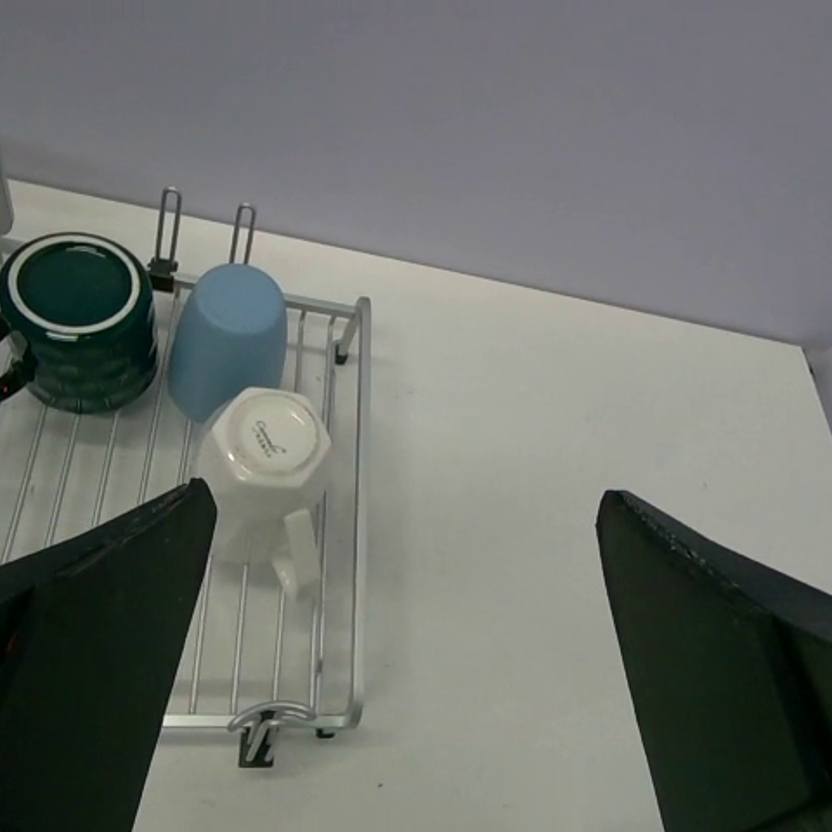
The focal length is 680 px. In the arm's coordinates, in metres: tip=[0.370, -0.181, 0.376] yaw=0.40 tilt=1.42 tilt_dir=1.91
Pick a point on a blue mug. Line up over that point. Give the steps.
Blue mug: at (231, 337)
Going straight down, the gripper lands at: (212, 700)
Error right in the picture: about -0.037 m (measured parallel to the ground, though from here the point appears right of the landing spot)
Error up in the picture: about 0.177 m
Picture right, in the arm's axes = (cos(yaw), sin(yaw)) = (cos(0.40), sin(0.40)) = (0.921, 0.389)
Picture up, in the arm's axes = (-sin(yaw), cos(yaw)) = (-0.389, 0.921)
Move = error right * picture right + error up * picture up = -0.037 * (0.921, 0.389) + 0.177 * (-0.389, 0.921) = (-0.103, 0.149) m
New position = tip + move = (0.370, -0.181) + (-0.103, 0.149) = (0.267, -0.032) m
Length of the move = sqrt((-0.103)^2 + 0.149^2) = 0.181 m
Lined up to begin with (within 0.02 m)? 0.181 >= 0.02, so no
